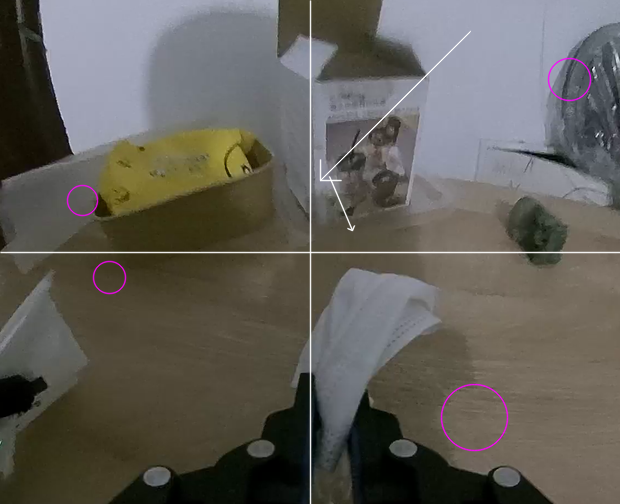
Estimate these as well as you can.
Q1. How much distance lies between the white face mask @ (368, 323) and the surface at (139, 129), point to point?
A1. 58.5 centimeters

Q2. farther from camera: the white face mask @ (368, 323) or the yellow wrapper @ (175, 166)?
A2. The yellow wrapper

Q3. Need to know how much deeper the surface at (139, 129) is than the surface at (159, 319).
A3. 30.6 centimeters

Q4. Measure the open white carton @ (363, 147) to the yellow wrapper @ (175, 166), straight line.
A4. 15.4 centimeters

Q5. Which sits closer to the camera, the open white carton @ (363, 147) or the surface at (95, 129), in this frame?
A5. The open white carton @ (363, 147)

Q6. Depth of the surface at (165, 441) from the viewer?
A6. 14.5 centimeters

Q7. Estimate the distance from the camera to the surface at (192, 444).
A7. 14.4 centimeters

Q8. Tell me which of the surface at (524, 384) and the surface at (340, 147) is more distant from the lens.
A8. The surface at (340, 147)

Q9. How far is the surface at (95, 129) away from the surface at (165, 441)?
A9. 59.5 centimeters

